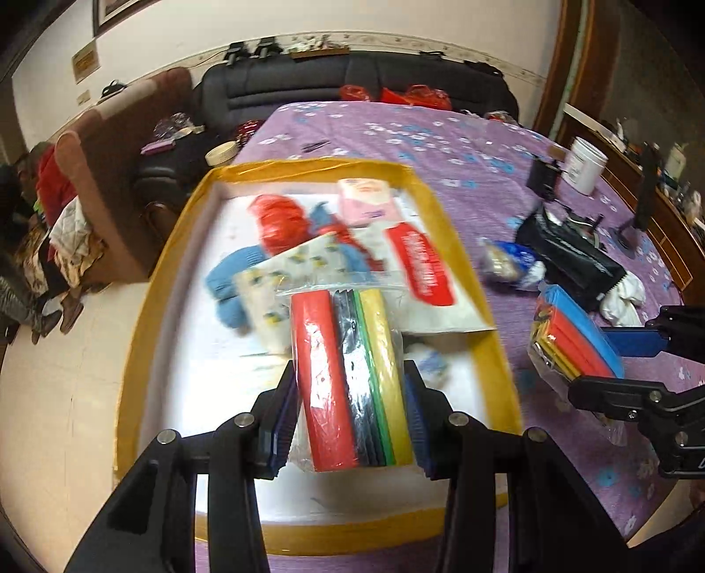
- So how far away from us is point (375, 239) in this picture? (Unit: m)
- 0.193 metres
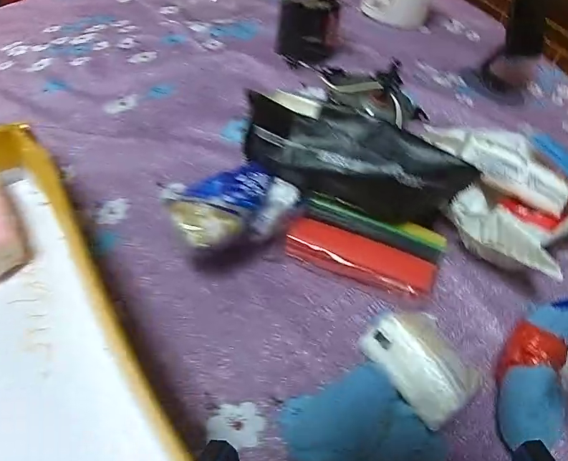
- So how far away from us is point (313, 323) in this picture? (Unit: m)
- 0.221 metres
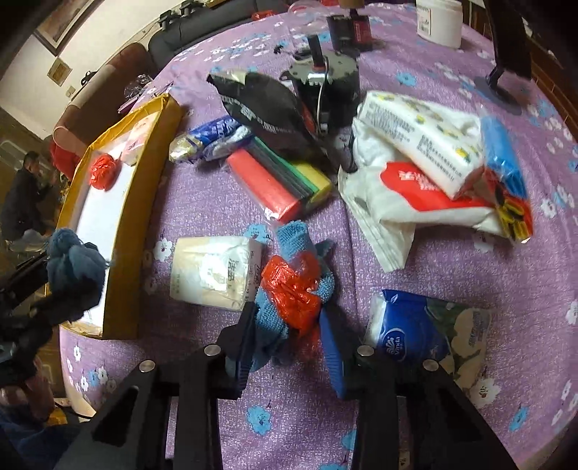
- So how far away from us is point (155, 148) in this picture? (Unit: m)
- 0.204 metres
